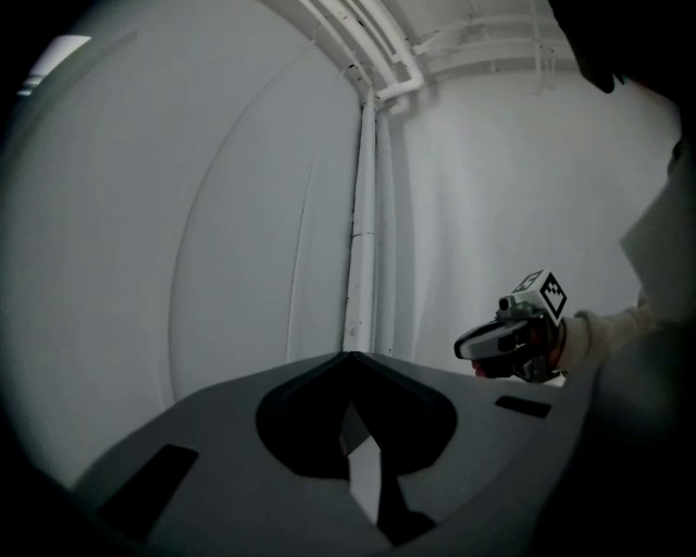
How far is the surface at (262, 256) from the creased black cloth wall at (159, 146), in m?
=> The camera can't see the creased black cloth wall from here.
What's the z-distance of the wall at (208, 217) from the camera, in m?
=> approximately 0.283 m
